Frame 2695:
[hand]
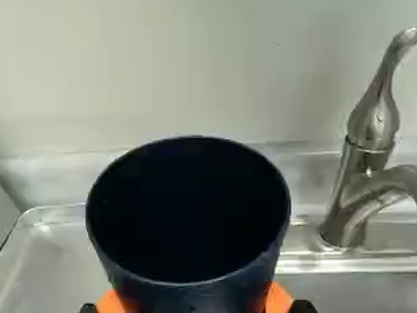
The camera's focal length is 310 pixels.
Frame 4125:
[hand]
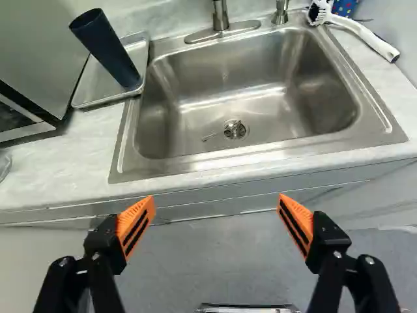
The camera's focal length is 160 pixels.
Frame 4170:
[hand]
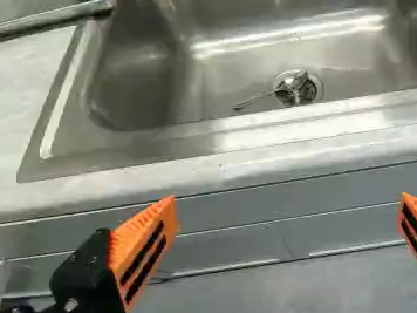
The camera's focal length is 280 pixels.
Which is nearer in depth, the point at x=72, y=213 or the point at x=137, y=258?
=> point at x=137, y=258
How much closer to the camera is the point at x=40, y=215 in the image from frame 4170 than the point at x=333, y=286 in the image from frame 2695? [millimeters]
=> 58
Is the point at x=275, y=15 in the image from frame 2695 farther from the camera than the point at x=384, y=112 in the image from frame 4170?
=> Yep.
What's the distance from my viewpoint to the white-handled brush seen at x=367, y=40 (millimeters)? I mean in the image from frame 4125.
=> 394
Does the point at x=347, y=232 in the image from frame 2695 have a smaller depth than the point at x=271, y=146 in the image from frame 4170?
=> Nope.
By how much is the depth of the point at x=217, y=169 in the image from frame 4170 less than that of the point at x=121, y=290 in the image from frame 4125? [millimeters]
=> 675
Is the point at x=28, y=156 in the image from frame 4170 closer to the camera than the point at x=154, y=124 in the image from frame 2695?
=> Yep.
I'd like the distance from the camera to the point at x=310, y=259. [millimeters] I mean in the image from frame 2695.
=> 406
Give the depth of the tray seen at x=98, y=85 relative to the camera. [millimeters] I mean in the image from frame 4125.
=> 515
